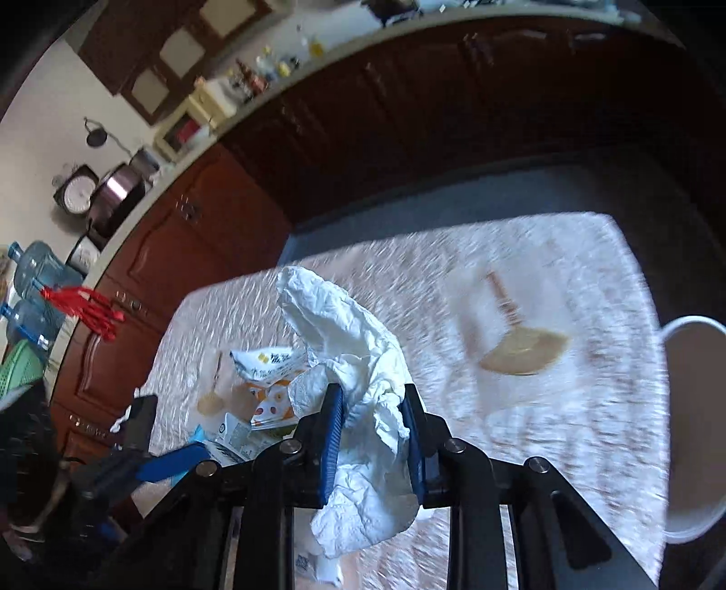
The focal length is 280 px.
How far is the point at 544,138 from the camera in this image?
2.827ft

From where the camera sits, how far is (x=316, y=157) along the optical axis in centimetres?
112.5

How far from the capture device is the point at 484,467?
6.3 cm

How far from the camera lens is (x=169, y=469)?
0.14m

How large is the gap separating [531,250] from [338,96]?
1089 millimetres

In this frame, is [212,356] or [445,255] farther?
[212,356]

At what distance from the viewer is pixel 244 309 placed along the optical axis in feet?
1.34

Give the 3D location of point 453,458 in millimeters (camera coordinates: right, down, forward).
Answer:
(24, 37, 69)

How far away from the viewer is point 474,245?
0.27m

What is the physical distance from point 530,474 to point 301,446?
6.6 centimetres

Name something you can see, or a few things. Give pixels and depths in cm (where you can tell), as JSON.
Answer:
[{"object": "white round bin", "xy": [694, 418]}, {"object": "crumpled white tissue", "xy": [359, 363], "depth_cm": 11.4}]

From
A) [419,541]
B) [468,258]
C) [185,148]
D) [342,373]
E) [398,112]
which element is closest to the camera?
[342,373]

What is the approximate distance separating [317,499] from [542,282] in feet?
0.77

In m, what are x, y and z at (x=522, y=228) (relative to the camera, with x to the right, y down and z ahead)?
(0.162, -0.097, 0.245)

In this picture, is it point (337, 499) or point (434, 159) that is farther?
point (434, 159)

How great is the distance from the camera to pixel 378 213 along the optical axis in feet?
4.29

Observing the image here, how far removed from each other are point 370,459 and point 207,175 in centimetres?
131.8

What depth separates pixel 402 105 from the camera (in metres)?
0.88
